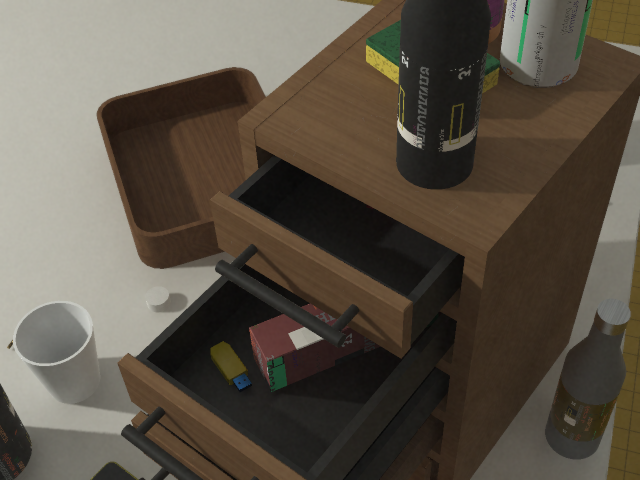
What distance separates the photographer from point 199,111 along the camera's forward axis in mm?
1414

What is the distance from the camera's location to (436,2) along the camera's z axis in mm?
599

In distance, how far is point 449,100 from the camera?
648 millimetres

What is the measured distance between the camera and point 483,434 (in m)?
0.961

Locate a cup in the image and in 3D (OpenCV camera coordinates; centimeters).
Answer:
(57, 342), at (-30.8, 12.0, 110.4)

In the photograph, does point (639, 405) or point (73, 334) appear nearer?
point (73, 334)

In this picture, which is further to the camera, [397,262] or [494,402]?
[494,402]

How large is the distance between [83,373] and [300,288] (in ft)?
1.362

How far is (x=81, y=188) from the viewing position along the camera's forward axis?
1.322 m

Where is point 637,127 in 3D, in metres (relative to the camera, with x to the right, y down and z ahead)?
(0.459, -0.163, 1.360)

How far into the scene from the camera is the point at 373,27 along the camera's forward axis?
2.783 ft

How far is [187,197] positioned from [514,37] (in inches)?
25.41

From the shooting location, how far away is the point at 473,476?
3.335 ft

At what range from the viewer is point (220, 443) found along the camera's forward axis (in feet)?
2.322

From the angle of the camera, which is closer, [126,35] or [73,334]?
[73,334]

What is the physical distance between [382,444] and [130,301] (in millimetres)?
503

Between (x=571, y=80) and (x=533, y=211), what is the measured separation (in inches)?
5.52

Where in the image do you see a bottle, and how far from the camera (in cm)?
[589, 385], 91.9 cm

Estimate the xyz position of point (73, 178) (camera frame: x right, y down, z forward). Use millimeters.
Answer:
(-350, -87, 1336)
